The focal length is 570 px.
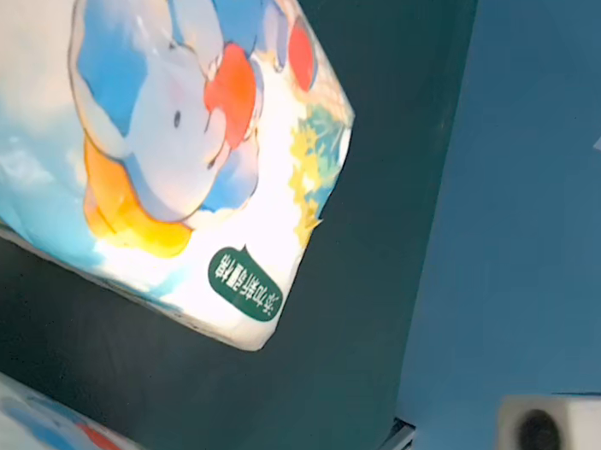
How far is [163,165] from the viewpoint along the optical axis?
0.451 feet

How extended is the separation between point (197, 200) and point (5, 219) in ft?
0.17

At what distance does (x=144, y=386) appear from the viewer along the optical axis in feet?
0.78

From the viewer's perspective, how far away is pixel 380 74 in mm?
346

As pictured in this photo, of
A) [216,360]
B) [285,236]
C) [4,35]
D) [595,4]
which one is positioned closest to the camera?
[4,35]

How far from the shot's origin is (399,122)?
1.248 feet

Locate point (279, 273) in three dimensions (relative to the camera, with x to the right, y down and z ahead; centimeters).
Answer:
(-0.8, 1.6, 19.4)

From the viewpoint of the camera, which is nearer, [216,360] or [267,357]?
[216,360]

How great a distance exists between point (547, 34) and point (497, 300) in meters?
0.17

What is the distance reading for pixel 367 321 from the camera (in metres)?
0.42

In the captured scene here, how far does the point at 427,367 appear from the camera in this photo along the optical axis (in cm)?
52.0

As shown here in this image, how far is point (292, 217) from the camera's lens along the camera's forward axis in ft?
0.63

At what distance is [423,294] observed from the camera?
1.642 feet

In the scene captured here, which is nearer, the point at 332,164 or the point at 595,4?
the point at 332,164

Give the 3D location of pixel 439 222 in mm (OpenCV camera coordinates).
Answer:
(100, 3, 477)

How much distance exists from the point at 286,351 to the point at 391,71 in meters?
0.15

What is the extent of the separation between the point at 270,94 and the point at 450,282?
0.35m

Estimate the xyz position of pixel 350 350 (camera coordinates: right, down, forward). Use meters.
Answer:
(0.033, 0.084, 0.412)

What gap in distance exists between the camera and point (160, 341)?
24.0cm

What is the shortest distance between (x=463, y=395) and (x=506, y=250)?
0.13m

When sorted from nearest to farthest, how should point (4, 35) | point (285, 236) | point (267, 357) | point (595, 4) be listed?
point (4, 35) < point (285, 236) < point (267, 357) < point (595, 4)

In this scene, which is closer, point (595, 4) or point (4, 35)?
point (4, 35)

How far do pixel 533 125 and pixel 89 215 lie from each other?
1.228 feet
